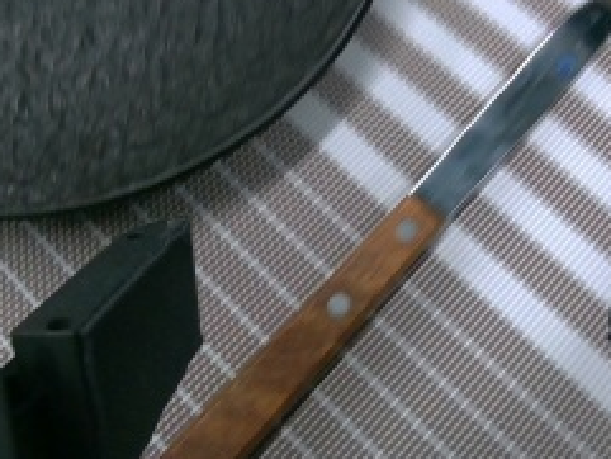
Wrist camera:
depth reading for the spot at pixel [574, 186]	0.162 m
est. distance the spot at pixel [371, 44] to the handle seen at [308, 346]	0.100 m
